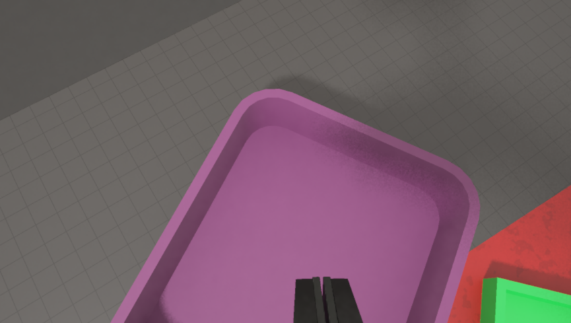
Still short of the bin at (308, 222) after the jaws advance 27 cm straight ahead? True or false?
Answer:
false
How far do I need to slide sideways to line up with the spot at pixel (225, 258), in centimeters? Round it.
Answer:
5 left
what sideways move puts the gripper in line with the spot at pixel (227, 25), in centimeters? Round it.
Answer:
6 left
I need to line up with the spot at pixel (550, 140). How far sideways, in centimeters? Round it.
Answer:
22 right
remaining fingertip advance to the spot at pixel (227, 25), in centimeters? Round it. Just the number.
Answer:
29
